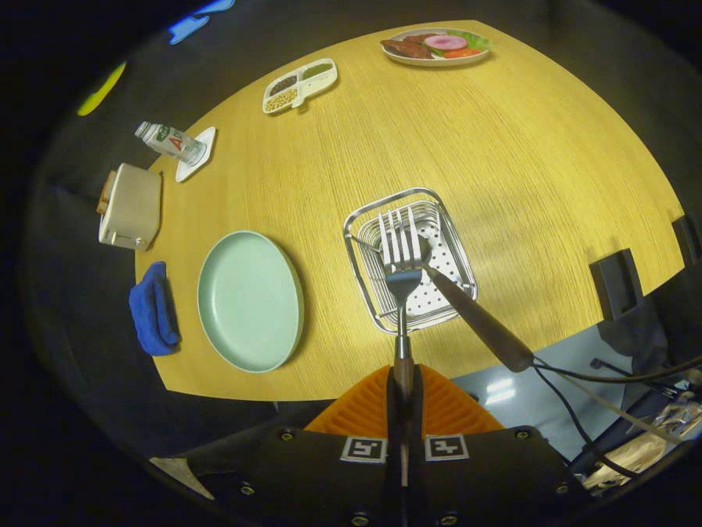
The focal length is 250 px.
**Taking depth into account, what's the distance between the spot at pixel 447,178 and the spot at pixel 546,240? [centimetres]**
13.1 centimetres

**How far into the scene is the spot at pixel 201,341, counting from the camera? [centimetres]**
38.1 centimetres

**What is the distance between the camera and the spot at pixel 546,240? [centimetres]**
19.5 centimetres

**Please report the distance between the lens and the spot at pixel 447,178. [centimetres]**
24.7 centimetres

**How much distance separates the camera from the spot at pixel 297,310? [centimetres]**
28.0 centimetres

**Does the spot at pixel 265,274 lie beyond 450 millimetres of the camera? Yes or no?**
No

